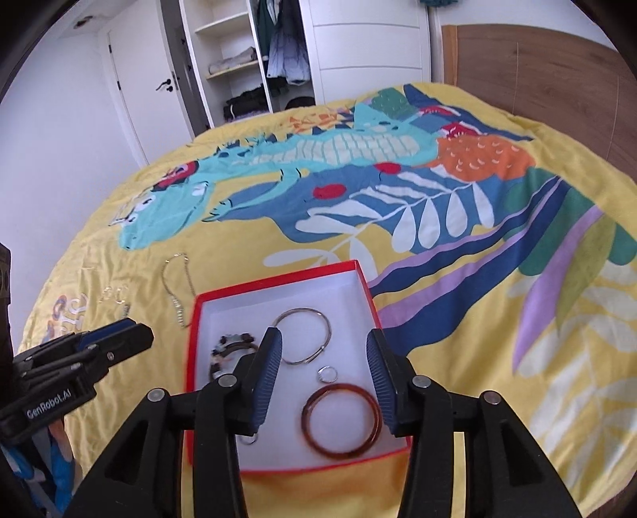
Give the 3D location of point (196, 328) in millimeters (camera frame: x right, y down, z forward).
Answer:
(-151, 66, 259)

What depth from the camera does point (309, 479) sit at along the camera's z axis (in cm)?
16.2

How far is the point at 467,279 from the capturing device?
10.33 inches

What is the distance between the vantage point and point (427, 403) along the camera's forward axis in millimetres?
64

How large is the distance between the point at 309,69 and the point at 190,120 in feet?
3.265

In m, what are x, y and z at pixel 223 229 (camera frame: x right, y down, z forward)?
(-0.182, -0.077, 0.415)

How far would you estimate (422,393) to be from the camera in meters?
0.069

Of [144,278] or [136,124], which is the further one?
[136,124]

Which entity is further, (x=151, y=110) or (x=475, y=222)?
(x=151, y=110)

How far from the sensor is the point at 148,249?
426 millimetres

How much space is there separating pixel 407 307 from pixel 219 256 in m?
0.288

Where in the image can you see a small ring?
(248, 439)

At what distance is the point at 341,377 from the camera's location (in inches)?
9.04

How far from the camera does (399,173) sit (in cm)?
45.1

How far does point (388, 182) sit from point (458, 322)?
11.77 inches

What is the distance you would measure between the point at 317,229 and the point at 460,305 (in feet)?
0.754

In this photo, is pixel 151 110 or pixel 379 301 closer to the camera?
pixel 379 301

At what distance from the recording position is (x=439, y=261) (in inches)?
11.54
